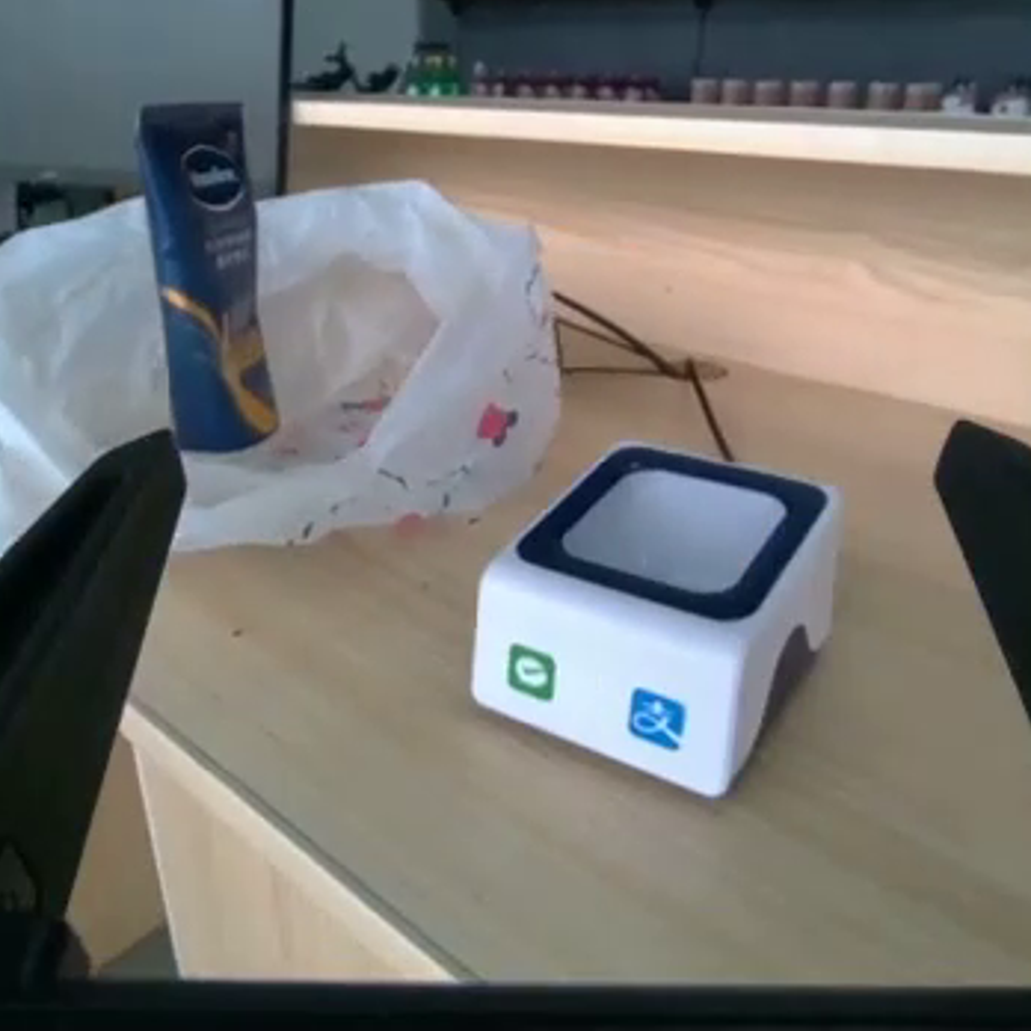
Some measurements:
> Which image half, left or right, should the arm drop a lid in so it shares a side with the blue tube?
Left
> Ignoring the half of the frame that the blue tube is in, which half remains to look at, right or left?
Right
